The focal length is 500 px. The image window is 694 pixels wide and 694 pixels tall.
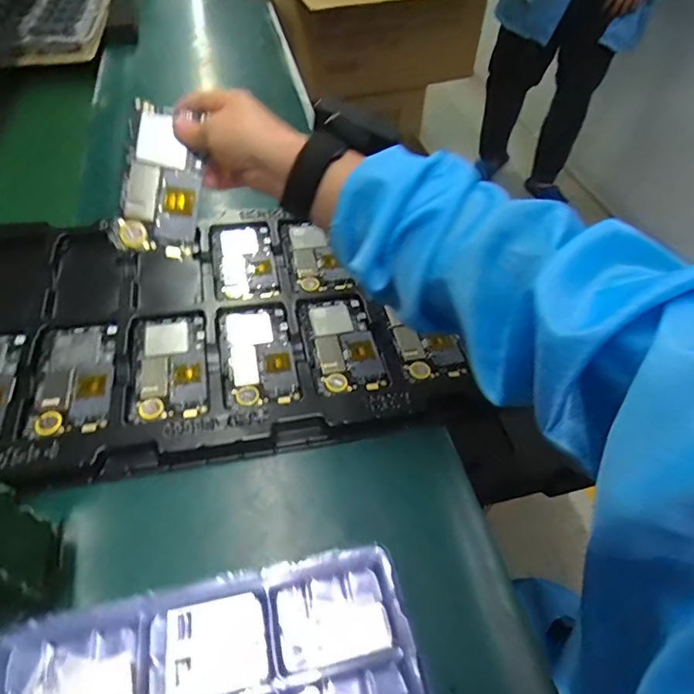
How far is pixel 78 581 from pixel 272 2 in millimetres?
1321

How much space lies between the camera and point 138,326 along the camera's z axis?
0.50 m

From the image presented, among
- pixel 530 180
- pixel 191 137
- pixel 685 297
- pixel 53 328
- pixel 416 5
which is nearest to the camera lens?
pixel 685 297

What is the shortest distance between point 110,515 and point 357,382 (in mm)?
233

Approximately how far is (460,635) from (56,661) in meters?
0.25

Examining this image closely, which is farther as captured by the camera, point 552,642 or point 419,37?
point 419,37

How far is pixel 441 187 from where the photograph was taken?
1.119 ft

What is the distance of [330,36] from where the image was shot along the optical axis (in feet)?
4.02

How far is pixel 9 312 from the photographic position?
0.52m

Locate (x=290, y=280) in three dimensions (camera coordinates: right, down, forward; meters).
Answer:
(-0.063, -0.075, 0.558)

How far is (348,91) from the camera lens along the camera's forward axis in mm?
1412

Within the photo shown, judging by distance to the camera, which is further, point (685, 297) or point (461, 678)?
point (461, 678)

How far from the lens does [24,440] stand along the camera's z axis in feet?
1.33

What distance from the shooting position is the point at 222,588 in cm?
26.5

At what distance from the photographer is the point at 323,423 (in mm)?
438

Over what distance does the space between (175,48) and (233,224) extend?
88.3 centimetres

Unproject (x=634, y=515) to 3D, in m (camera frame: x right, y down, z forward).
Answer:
(0.121, 0.071, 0.209)

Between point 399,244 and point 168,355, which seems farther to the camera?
point 168,355

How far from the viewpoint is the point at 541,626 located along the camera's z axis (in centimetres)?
43.1

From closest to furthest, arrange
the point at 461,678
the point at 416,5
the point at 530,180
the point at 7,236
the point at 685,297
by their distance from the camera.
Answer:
the point at 685,297 < the point at 461,678 < the point at 7,236 < the point at 416,5 < the point at 530,180

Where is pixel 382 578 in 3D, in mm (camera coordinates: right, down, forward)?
(20, 127, 273)

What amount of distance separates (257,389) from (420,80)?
4.022 feet

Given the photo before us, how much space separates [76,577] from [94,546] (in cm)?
2.3
